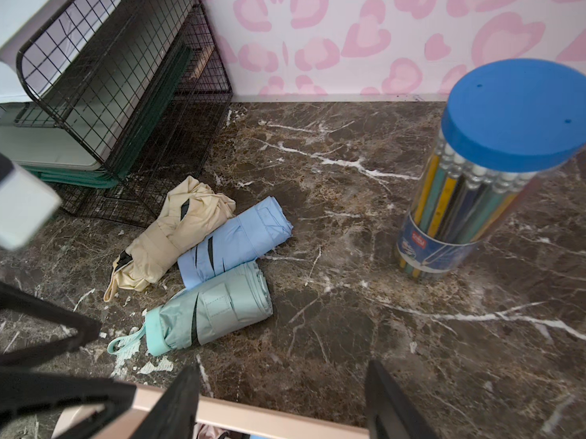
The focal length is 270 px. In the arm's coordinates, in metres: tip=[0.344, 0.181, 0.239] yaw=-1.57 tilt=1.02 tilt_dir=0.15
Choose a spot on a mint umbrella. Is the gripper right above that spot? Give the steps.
Mint umbrella: at (213, 312)
Going straight down, the gripper lands at: (322, 394)
Gap right in the image ≈ -0.114 m
Gap up in the image ≈ 0.076 m
Image right, in the arm's axes = (cos(yaw), sin(yaw)) = (cos(-1.57), sin(-1.57)) = (0.001, -1.000)
Image up, in the arm's axes = (-sin(yaw), cos(yaw)) = (1.000, 0.001)
Move = gap right × image right + gap up × image up = -0.114 × (0.001, -1.000) + 0.076 × (1.000, 0.001) = (0.076, 0.114) m
Target = tip + move = (0.344, 0.181) + (0.076, 0.114) = (0.420, 0.295) m
Length of the move = √(0.076² + 0.114²) = 0.137 m
Lined up (within 0.02 m)? 0.137 ≥ 0.02, so no
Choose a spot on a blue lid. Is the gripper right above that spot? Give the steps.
Blue lid: at (516, 122)
Going straight down, the gripper lands at: (322, 394)
Gap right in the image ≈ 0.125 m
Gap up in the image ≈ 0.112 m
Image right, in the arm's axes = (cos(yaw), sin(yaw)) = (cos(-1.57), sin(-1.57)) = (0.001, -1.000)
Image up, in the arm's axes = (-sin(yaw), cos(yaw)) = (1.000, 0.001)
Move = gap right × image right + gap up × image up = 0.125 × (0.001, -1.000) + 0.112 × (1.000, 0.001) = (0.112, -0.125) m
Target = tip + move = (0.344, 0.181) + (0.112, -0.125) = (0.456, 0.056) m
Length of the move = √(0.112² + (-0.125)²) = 0.168 m
Lined up (within 0.02 m)? 0.168 ≥ 0.02, so no
